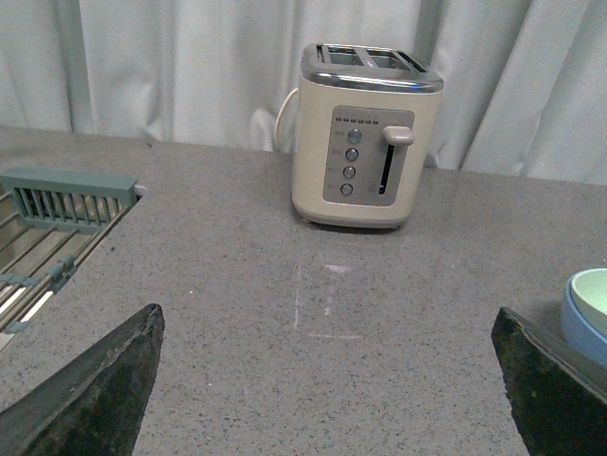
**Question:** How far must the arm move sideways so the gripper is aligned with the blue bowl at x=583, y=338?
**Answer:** 0.223 meters to the right

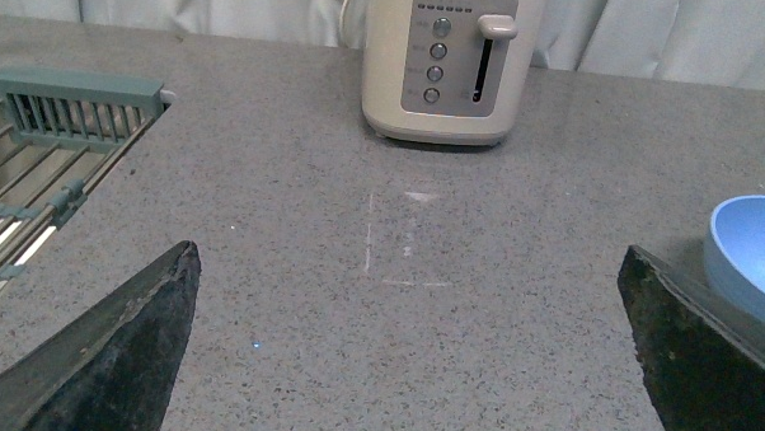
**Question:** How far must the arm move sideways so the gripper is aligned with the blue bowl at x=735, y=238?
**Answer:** 0.272 meters to the right

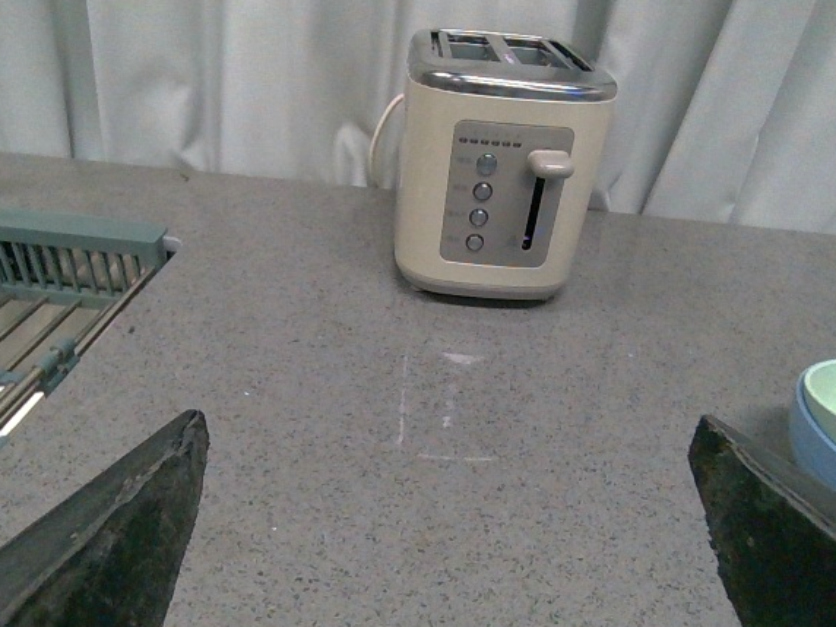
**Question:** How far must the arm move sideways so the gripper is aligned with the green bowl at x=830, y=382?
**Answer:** 0.273 meters to the right

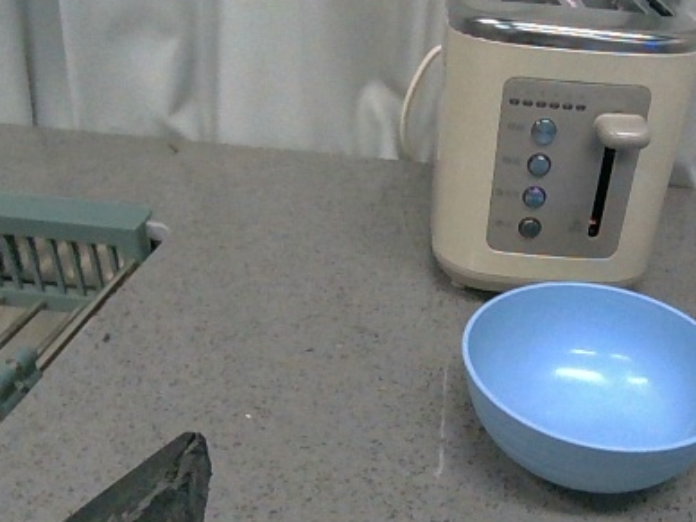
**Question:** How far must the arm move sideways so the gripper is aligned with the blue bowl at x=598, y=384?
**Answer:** 0.087 meters to the right

